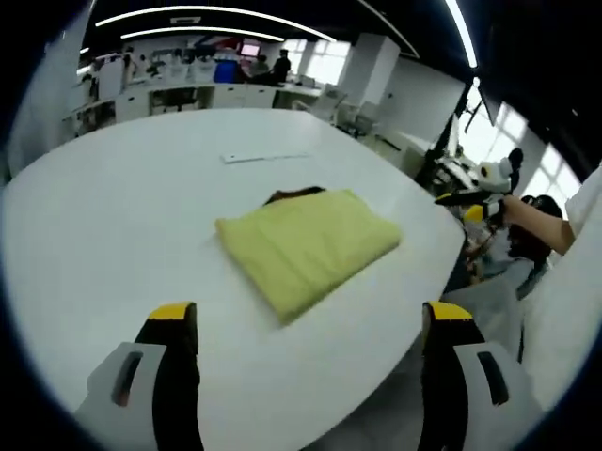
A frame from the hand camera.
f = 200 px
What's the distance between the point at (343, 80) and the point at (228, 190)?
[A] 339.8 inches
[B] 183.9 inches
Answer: [B] 183.9 inches
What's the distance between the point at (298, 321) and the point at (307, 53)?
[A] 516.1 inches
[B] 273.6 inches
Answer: [B] 273.6 inches
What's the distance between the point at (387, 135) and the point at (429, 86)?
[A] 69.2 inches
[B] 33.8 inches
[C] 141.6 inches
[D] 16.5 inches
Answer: [A] 69.2 inches
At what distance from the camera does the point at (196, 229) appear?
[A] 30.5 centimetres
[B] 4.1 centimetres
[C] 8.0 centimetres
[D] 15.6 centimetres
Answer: [A] 30.5 centimetres
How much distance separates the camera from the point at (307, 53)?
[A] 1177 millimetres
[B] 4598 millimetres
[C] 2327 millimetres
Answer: [B] 4598 millimetres
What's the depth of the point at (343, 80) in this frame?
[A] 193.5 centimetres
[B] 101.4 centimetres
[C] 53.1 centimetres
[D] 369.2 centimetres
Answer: [D] 369.2 centimetres
